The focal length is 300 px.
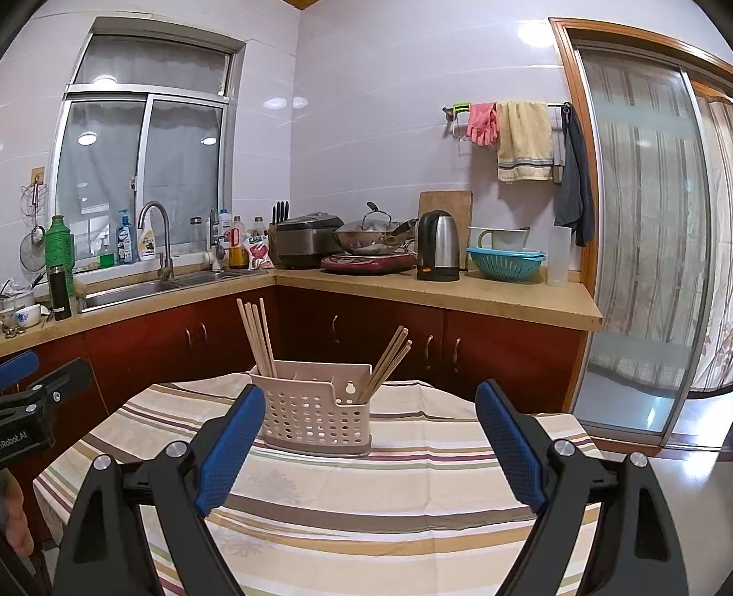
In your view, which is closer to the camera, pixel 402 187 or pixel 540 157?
pixel 540 157

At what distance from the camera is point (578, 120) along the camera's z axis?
799mm

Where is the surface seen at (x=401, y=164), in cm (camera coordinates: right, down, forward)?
(17.3, -66.9, 138.4)

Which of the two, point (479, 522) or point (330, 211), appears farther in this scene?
point (330, 211)

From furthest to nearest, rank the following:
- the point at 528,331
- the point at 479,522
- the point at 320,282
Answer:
1. the point at 320,282
2. the point at 528,331
3. the point at 479,522

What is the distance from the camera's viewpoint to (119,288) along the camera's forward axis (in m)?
1.029

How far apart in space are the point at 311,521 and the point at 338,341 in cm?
74.6

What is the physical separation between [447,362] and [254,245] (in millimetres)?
1071

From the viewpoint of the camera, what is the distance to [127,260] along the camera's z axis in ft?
3.522

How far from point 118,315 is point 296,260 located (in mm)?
792

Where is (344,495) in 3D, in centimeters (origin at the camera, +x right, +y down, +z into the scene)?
(-3.2, 28.0, 35.6)

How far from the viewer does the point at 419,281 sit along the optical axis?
96.6 centimetres

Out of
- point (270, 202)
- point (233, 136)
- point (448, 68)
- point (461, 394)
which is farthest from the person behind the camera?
point (270, 202)

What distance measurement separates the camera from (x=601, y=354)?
1.170 meters

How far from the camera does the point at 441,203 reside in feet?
4.187

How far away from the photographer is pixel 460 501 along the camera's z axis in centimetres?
33.1

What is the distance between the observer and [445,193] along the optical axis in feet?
4.140

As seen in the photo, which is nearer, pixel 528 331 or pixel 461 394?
pixel 528 331

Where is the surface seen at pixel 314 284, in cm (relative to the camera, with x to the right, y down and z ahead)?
(-18.6, -5.0, 105.1)

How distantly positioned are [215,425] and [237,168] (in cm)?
180.3

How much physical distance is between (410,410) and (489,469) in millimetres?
228

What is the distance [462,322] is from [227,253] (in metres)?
1.210

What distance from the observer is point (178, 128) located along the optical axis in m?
1.317
